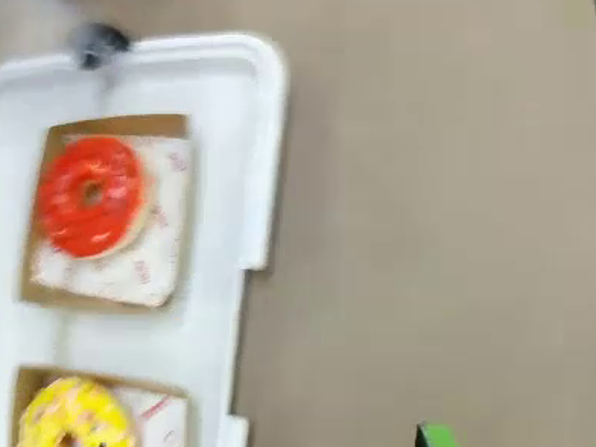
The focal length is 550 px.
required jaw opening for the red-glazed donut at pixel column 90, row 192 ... 0.09 m
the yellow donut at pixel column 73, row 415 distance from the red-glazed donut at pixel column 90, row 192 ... 0.16 m
